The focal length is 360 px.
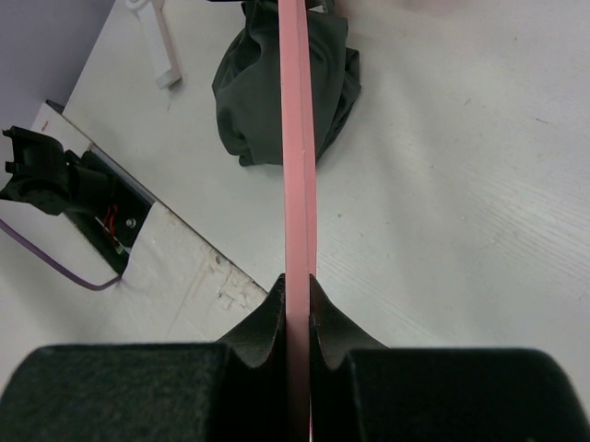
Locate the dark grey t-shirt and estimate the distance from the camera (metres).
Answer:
[264, 84], 0.335 metres

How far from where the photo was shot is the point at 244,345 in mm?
73

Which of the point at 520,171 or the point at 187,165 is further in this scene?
the point at 187,165

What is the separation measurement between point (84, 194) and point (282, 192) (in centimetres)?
28.9

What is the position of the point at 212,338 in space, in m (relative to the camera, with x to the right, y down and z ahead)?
(-0.104, 0.130, 0.421)

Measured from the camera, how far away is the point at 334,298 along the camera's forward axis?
36.4 centimetres

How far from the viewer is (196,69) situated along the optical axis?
50.8 cm

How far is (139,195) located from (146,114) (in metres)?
0.129

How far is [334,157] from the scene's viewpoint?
388 millimetres

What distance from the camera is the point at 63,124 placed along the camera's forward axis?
64.1 cm

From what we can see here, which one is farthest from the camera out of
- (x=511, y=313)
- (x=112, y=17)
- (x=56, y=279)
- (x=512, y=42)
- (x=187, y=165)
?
(x=112, y=17)

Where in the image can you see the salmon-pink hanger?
(297, 138)

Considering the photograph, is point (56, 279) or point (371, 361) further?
point (56, 279)

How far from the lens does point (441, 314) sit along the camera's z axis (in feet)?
1.039

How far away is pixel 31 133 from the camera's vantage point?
1.428ft

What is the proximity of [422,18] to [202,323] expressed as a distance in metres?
0.411

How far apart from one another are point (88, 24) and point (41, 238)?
1.318 feet

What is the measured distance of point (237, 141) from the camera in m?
0.385

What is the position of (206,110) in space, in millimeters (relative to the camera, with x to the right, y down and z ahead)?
(-128, -156, 487)
